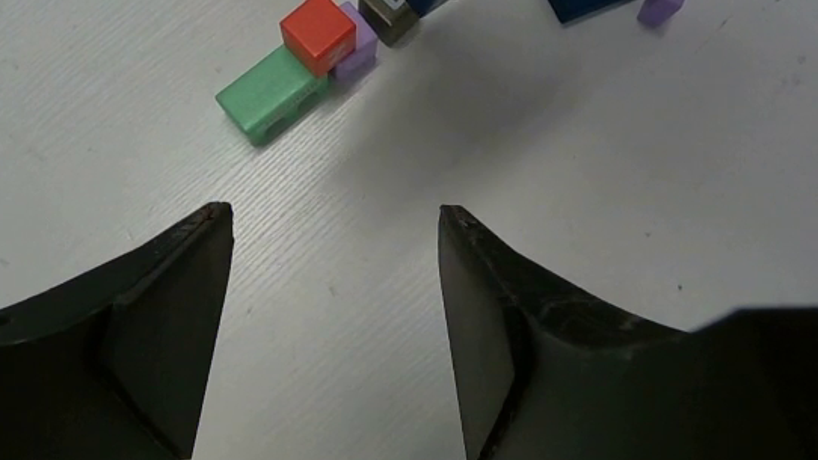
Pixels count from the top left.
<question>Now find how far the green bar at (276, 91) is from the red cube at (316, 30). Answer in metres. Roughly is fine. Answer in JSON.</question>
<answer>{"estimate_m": 0.05}</answer>
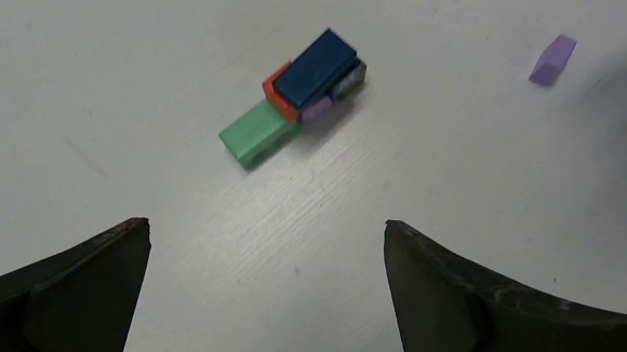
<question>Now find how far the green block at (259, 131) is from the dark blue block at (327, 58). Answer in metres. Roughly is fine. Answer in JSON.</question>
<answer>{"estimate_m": 0.08}</answer>
